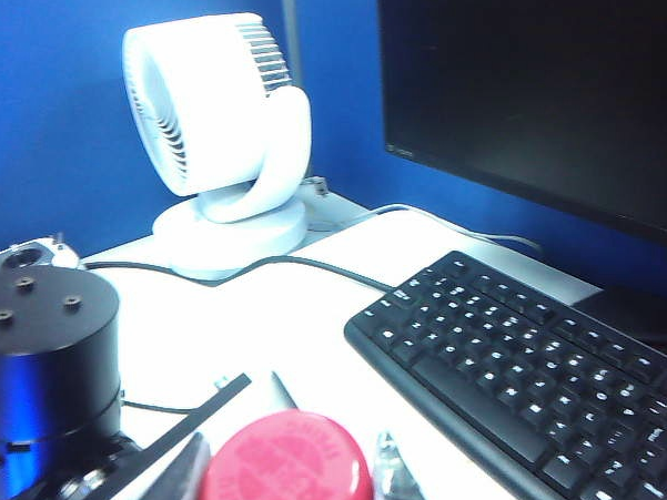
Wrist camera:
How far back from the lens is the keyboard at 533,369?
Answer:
14.5 in
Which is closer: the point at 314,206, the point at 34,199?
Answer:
the point at 34,199
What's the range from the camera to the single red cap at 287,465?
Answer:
3.3 in
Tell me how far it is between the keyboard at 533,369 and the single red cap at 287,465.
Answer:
12.8 in
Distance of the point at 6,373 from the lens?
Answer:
6.8 in
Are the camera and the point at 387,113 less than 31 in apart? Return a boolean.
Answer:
true
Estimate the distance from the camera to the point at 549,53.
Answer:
12.3 in
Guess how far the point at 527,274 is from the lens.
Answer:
20.5 in
